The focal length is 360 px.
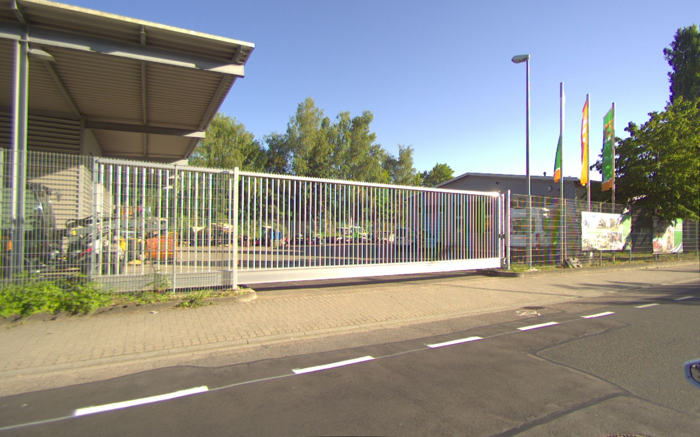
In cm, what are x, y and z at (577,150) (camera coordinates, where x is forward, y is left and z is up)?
(1631, -1021, 311)

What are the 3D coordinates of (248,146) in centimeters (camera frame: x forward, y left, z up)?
(4885, 1426, 982)

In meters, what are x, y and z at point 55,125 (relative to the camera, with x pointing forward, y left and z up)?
(13.17, 10.91, 3.36)

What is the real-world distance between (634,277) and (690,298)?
157 inches

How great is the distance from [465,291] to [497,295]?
720mm

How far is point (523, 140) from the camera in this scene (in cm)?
1306

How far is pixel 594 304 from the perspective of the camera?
7.32m

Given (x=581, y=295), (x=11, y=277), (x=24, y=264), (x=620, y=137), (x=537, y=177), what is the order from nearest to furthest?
(x=11, y=277) → (x=24, y=264) → (x=581, y=295) → (x=620, y=137) → (x=537, y=177)

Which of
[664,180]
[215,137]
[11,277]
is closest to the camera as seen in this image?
[11,277]

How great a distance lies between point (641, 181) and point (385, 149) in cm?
5407

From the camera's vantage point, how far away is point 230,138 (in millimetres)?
45678

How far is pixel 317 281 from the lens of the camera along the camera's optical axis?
924cm

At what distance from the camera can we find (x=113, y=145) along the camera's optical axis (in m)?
19.7

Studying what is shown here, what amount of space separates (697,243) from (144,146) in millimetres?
34400

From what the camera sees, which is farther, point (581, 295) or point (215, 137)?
point (215, 137)

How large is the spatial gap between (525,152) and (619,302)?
22.5 feet

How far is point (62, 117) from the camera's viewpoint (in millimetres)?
13290

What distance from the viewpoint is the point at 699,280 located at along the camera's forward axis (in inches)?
426

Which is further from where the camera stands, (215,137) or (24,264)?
(215,137)

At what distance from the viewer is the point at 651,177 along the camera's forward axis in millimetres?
16378

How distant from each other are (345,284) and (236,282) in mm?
2575

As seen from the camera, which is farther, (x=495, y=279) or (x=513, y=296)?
(x=495, y=279)

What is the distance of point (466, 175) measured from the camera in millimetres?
29080
